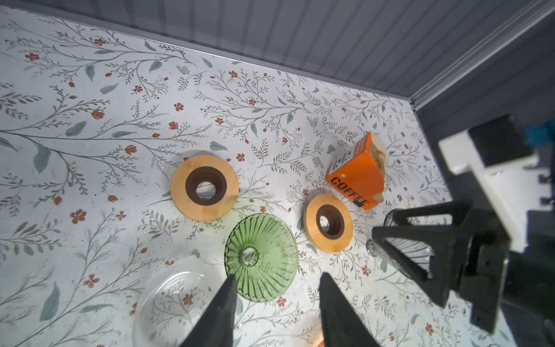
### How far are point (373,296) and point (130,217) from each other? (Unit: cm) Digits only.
42.5

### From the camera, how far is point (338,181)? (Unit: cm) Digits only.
40.4

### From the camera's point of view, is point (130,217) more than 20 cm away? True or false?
true

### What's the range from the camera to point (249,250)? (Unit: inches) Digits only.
12.4

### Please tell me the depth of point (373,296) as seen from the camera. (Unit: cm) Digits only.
36.2

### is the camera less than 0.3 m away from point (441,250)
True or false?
true

